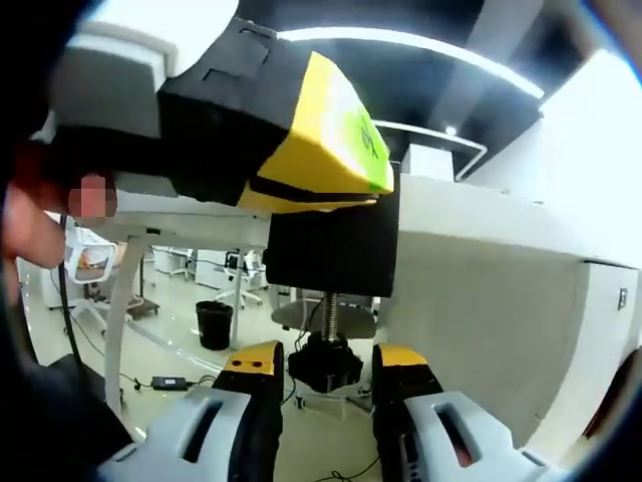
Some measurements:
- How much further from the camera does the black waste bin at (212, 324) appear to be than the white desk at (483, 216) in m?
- 1.07 metres.
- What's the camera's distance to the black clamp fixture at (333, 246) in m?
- 0.07 metres.
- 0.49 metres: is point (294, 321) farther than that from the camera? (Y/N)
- Y.
